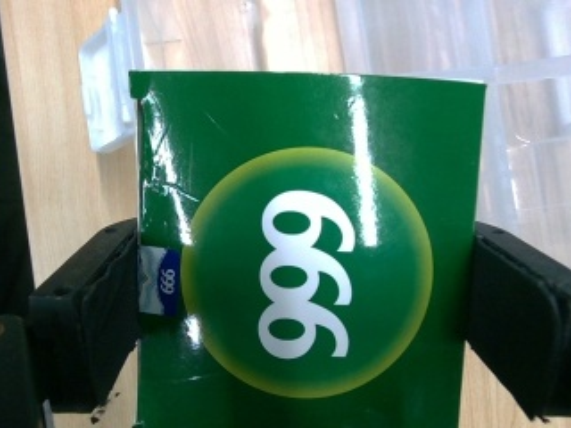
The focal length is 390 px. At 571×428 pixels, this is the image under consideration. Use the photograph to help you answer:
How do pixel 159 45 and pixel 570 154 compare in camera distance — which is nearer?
pixel 159 45

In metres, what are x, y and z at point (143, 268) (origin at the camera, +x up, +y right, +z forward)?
(-0.011, -0.029, 0.078)

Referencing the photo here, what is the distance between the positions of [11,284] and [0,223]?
53 mm

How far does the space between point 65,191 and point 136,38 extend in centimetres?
13.8

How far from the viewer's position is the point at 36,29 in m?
0.283

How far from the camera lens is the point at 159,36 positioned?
0.970 feet

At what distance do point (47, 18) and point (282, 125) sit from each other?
1.013 feet

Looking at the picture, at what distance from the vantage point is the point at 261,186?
7.4cm

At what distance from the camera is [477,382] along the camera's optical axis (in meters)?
0.322

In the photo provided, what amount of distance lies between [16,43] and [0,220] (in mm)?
142

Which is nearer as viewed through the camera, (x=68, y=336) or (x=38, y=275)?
(x=68, y=336)

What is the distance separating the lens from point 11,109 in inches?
11.90

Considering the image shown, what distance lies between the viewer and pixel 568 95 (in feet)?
1.126

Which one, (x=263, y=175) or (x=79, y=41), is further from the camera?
(x=79, y=41)

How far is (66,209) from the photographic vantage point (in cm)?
28.1

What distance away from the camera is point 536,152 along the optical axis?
1.112 ft

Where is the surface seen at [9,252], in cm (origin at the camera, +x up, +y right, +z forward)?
(-3.3, -23.4, 31.3)
